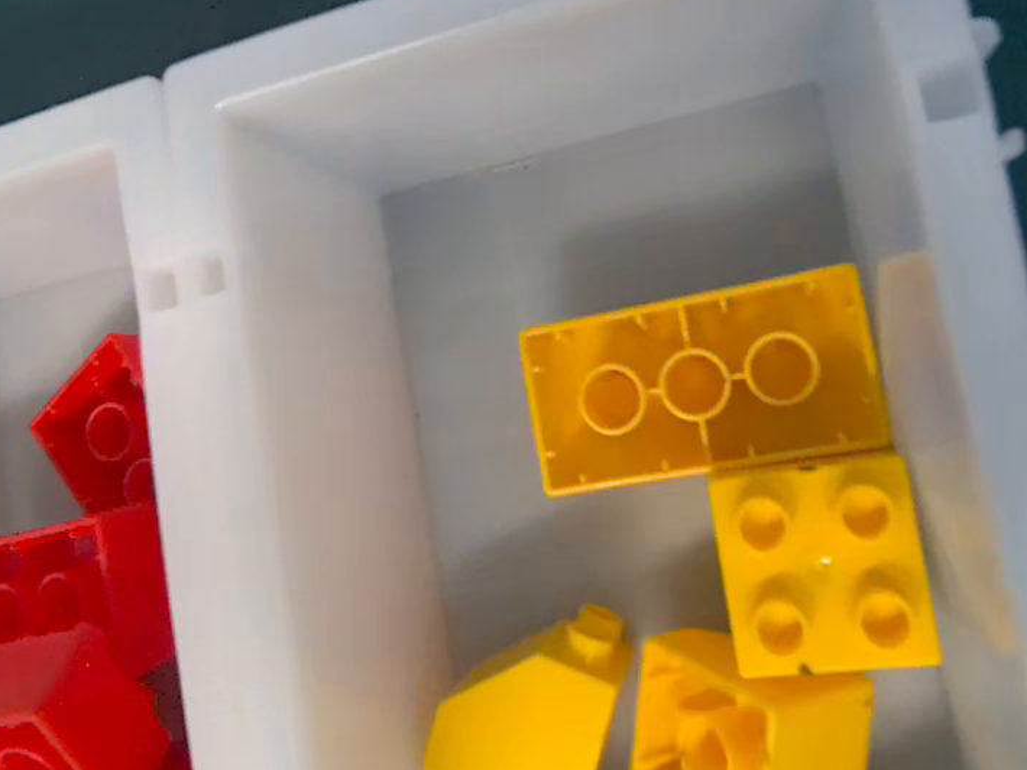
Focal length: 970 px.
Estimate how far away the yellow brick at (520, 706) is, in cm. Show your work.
True span ≈ 2.8 cm
Endpoints: (461, 689), (607, 732)
Span in pixels = √((607 - 461)² + (732 - 689)²) = 152 px
Depth = focal length · true span / span in pixels = 970 · 2.8 / 152 = 17.9 cm
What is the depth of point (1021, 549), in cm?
12.6
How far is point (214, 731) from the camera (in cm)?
15.8
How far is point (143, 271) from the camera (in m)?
0.167
